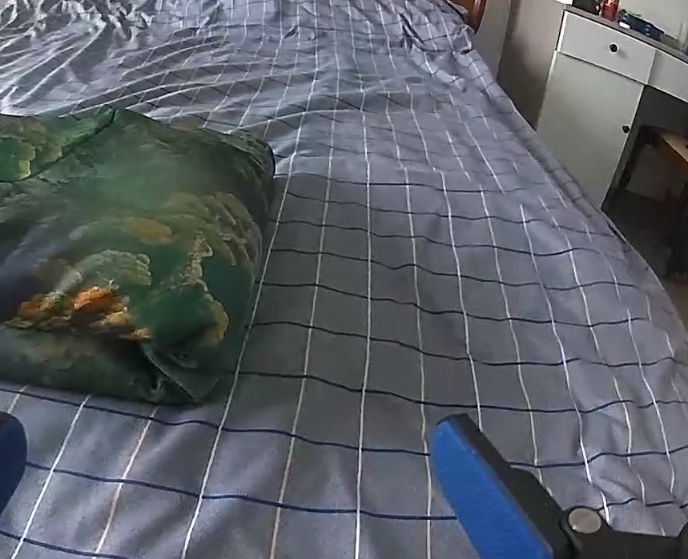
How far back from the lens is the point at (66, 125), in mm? Its depth is about 385 mm.
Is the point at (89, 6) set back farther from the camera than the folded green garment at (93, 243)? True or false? True
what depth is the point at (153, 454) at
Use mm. The point at (153, 454) sits about 298 mm away.
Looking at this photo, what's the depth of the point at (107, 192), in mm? Approximately 333 mm.
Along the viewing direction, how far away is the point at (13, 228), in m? Its depth is about 0.28 m.
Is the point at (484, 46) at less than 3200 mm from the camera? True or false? True
